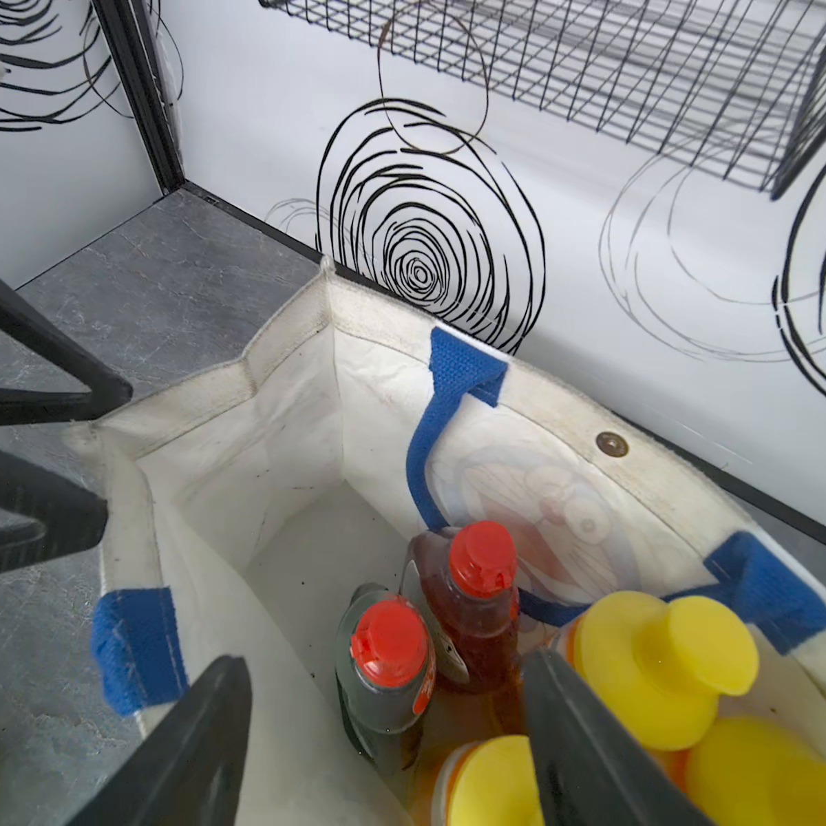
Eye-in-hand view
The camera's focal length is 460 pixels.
Which one is closer to the fingertips here, the yellow bottle at pixel (755, 776) or the red-capped bottle at pixel (462, 566)?
The red-capped bottle.
